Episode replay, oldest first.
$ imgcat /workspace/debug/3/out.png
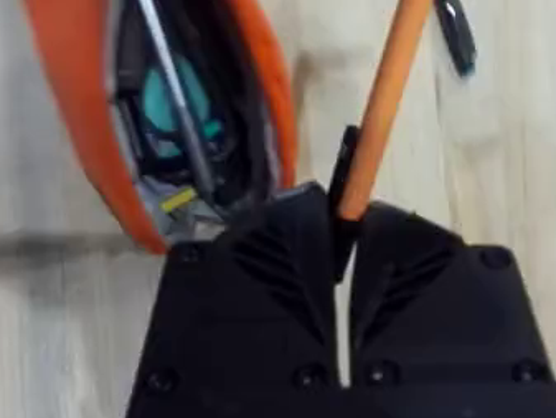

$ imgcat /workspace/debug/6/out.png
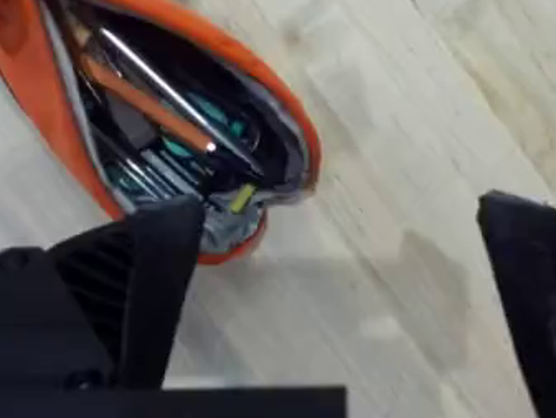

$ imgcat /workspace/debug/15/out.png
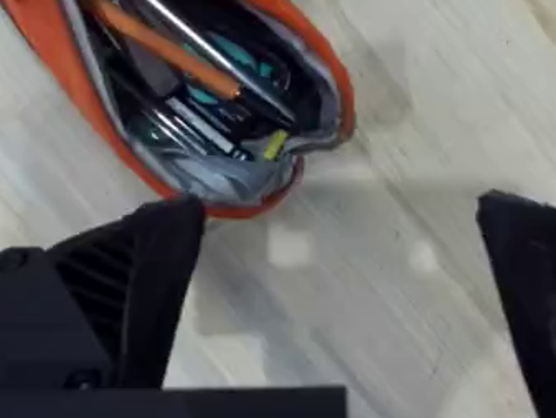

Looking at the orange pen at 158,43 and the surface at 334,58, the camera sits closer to the surface at 334,58.
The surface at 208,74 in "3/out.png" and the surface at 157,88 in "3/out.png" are 29 mm apart.
